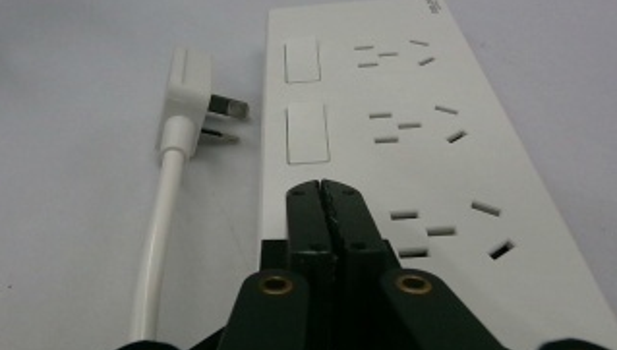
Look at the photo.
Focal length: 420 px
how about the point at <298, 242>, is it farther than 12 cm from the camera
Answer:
no
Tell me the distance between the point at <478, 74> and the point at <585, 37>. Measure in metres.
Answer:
~0.097 m
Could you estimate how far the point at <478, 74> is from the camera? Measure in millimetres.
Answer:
~164 mm
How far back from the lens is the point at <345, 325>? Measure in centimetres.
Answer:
~7.4 cm
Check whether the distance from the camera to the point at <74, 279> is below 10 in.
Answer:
yes
